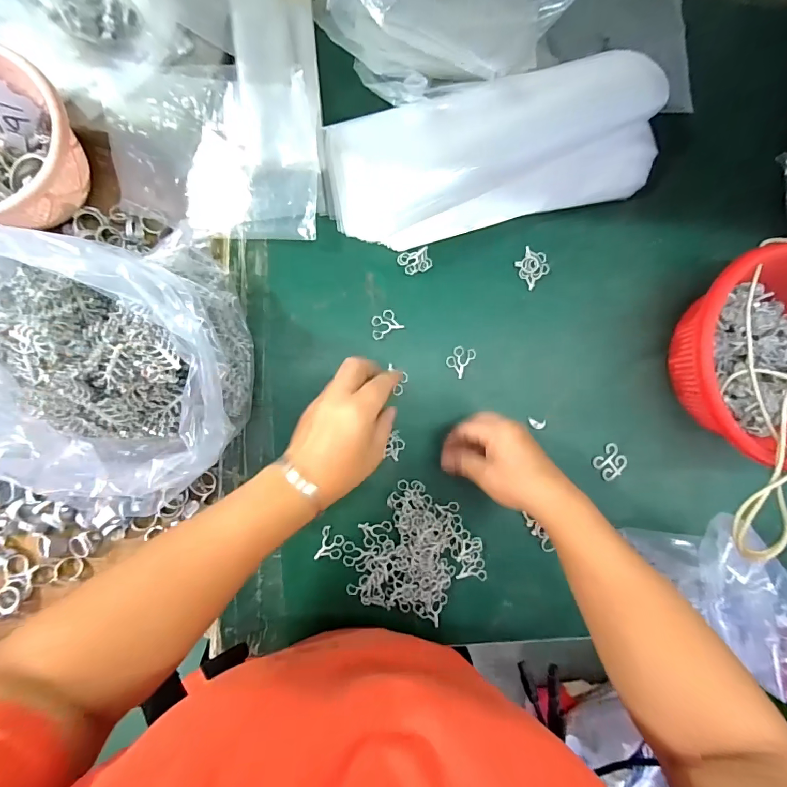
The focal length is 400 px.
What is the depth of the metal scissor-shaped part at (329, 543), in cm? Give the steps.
Opposite edges: (330, 525), (330, 559)
True span ≈ 3.5 cm
Span in pixels = 559 − 525 = 34 px
Depth = focal length × true span ÷ span in pixels = 400 × 3.5 ÷ 34 = 41.2 cm
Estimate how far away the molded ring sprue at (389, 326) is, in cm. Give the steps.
Opposite edges: (373, 339), (403, 324)
True span ≈ 3.6 cm
Span in pixels = √((403 − 373)² + (339 − 324)²) = 34 px
Depth = focal length × true span ÷ span in pixels = 400 × 3.6 ÷ 34 = 42.4 cm
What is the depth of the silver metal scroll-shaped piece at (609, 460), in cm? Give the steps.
Opposite edges: (601, 451), (622, 475)
True span ≈ 3.6 cm
Span in pixels = √((622 − 601)² + (475 − 451)²) = 32 px
Depth = focal length × true span ÷ span in pixels = 400 × 3.6 ÷ 32 = 45.0 cm
